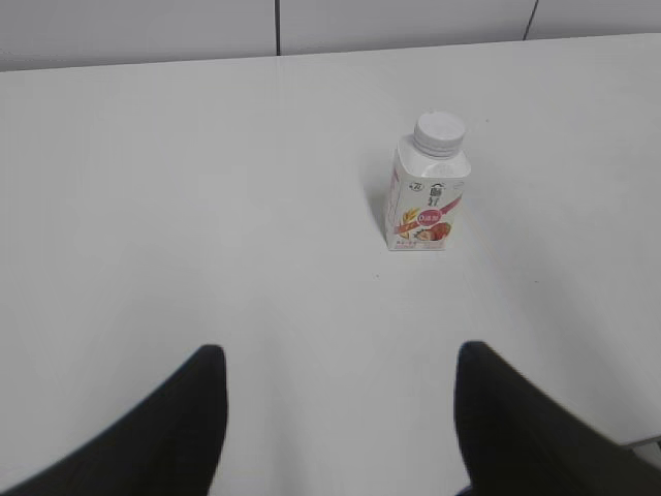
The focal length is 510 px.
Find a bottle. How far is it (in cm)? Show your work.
Pixel: (426, 190)
Opposite edges: (391, 176), (462, 189)
Apparent size = √((462 - 391)² + (189 - 176)²) = 72 px
Physical size ≈ 5.7 cm
Depth = focal length × physical size / apparent size = 510 × 5.7 / 72 = 40.4 cm
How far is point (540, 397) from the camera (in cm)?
9.2
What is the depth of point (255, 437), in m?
0.343
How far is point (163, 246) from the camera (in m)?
0.452
